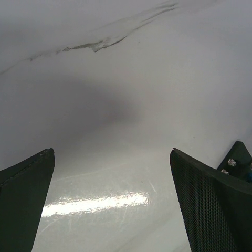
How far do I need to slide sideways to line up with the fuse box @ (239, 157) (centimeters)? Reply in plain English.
15.8 cm to the right.
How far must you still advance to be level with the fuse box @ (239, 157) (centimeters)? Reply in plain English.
4.5 cm along the approach axis.
